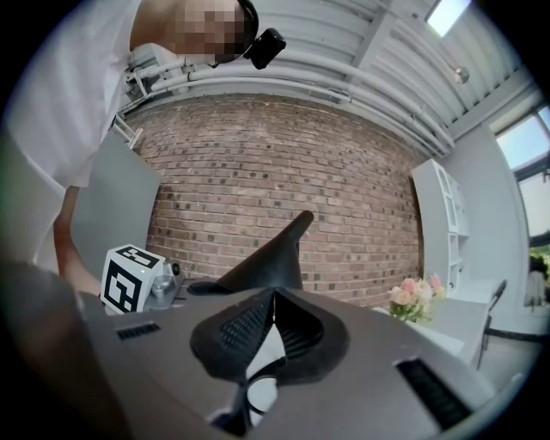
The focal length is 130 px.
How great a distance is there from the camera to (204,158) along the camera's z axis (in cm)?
78.9

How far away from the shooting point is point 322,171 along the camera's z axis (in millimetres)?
857

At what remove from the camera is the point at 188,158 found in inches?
30.71

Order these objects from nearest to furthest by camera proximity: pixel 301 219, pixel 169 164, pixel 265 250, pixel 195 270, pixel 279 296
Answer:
1. pixel 279 296
2. pixel 265 250
3. pixel 301 219
4. pixel 195 270
5. pixel 169 164

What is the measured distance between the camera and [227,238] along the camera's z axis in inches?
27.50

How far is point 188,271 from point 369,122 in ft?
7.180

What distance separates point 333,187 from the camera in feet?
2.747

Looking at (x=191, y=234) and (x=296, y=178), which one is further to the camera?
(x=296, y=178)

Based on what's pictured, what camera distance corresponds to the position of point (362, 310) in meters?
0.063

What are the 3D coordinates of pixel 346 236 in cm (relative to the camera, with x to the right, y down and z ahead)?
(45.4, 12.0, 77.2)

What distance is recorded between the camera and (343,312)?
0.065 meters

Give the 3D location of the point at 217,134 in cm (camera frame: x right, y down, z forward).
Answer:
(-44.5, -64.0, 84.3)

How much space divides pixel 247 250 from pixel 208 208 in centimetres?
34.5

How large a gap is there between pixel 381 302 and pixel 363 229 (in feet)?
1.877

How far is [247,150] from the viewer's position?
0.829 metres

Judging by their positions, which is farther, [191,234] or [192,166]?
[192,166]

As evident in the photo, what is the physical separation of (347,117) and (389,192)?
2.930 feet

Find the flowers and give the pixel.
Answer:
[413, 299]
